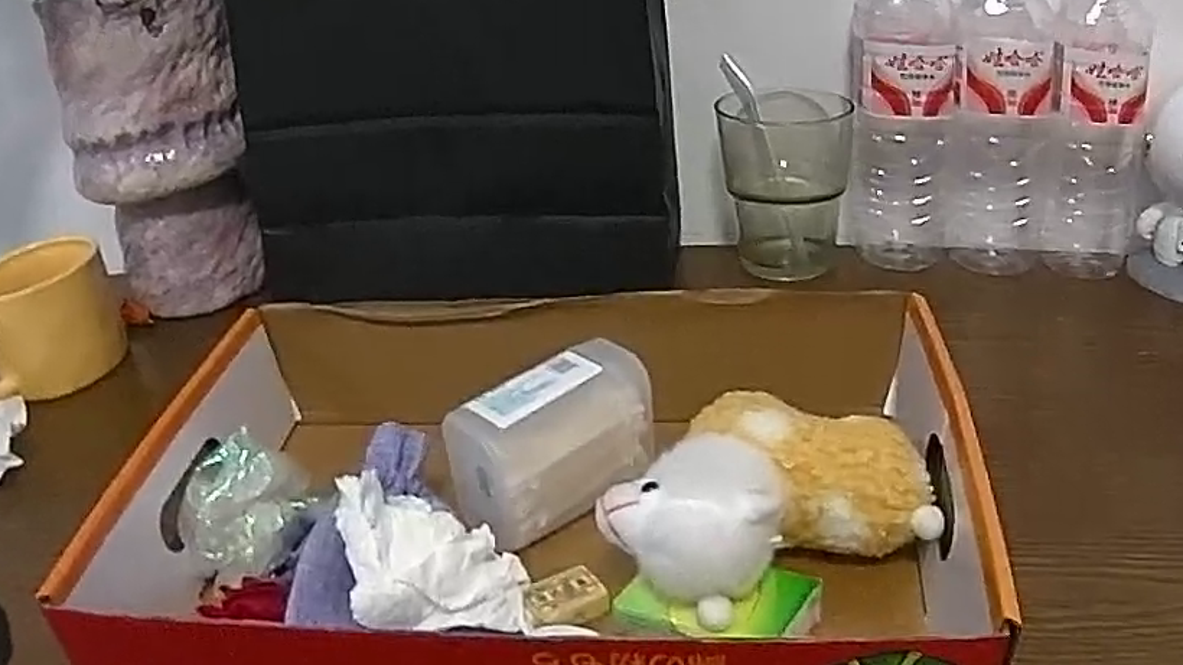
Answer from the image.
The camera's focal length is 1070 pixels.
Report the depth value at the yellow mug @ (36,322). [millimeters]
About 606 mm.

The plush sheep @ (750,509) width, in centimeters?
About 6.4 cm.

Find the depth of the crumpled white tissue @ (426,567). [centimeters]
About 38.5 cm.

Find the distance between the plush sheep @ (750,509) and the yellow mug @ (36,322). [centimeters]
About 46.5 cm.

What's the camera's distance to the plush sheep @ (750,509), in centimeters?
About 36.2 cm.

